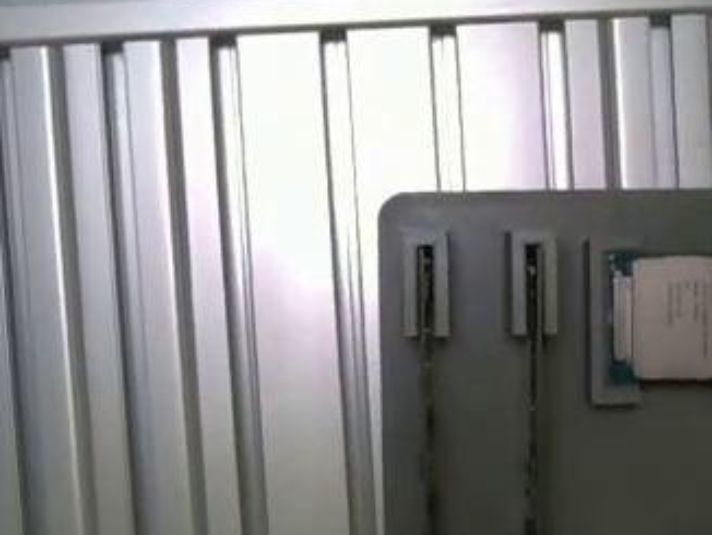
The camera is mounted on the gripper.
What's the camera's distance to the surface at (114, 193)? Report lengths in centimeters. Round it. 32 cm.
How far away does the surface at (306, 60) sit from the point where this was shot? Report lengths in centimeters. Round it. 32 cm.
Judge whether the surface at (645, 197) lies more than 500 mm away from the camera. No.
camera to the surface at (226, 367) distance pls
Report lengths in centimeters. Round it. 32 cm.
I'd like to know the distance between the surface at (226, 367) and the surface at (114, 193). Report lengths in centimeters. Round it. 8 cm.
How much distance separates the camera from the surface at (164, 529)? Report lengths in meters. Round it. 0.32 m.
